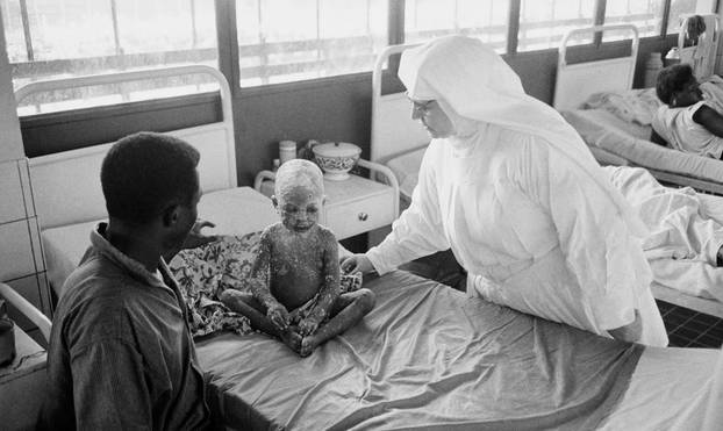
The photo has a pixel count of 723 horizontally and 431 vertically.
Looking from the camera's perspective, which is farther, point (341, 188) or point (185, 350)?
point (341, 188)

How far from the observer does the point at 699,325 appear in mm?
3779

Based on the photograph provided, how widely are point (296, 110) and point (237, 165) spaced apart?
478 mm

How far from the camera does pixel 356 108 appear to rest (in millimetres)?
4223

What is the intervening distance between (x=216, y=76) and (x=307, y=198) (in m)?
1.33

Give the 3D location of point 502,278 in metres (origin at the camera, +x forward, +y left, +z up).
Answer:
(2.38, -0.49, -0.22)

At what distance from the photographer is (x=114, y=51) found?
3.12 m

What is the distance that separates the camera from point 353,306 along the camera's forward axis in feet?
7.49

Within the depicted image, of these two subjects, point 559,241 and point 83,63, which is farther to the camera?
point 83,63

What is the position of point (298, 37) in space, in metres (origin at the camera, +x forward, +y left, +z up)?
(3.91, 0.36, 1.01)

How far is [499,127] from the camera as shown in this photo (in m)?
2.23

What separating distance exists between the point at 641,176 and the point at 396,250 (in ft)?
5.93

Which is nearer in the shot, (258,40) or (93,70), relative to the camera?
(93,70)

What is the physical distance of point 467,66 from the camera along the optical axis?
86.4 inches

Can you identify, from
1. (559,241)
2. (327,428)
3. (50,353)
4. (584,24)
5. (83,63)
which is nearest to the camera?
(50,353)

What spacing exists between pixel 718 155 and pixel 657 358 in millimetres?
3177

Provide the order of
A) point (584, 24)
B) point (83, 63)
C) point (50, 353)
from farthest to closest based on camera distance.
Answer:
point (584, 24)
point (83, 63)
point (50, 353)

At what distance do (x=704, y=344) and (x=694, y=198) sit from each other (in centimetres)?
77

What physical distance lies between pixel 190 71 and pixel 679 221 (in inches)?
95.1

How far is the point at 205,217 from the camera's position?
2.94m

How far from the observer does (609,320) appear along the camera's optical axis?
2.17 m

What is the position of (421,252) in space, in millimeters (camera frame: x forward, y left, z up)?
(2650, -231, -143)

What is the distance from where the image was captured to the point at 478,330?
2.25m
